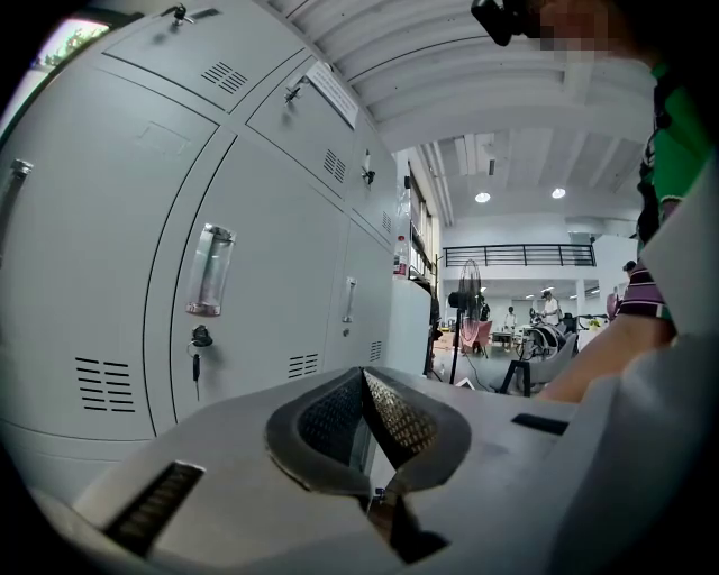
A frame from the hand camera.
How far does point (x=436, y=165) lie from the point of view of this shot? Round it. About 3.7 metres
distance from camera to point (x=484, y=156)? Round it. About 3.2 metres
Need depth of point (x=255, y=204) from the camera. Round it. About 0.2 metres
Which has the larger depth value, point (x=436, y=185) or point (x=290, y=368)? Point (x=436, y=185)
